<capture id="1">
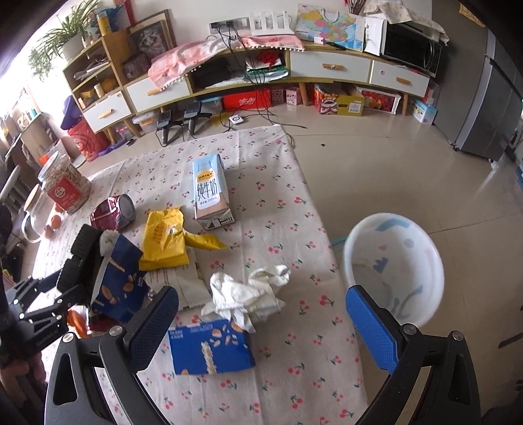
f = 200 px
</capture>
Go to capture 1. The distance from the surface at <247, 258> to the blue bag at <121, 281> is 167 mm.
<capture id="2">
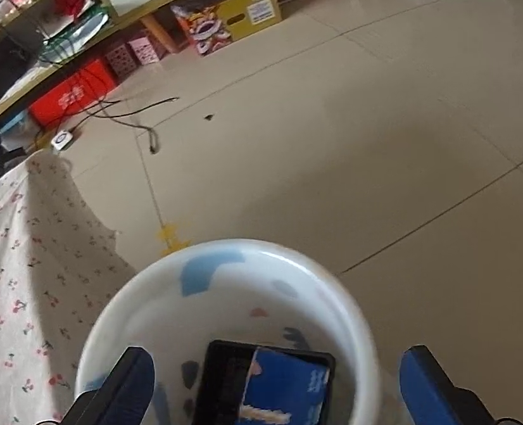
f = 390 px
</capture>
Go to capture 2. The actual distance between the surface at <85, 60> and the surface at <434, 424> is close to 1273 mm.
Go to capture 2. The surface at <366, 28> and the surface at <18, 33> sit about 1043 mm from each other.
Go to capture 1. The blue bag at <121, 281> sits 199 mm from the camera.
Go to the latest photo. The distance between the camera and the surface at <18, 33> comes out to 969 mm.
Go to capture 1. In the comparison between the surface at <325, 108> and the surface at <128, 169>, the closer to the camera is the surface at <128, 169>.
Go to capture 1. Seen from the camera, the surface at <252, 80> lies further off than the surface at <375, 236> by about 499 mm.
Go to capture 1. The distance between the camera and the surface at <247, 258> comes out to 254 mm.
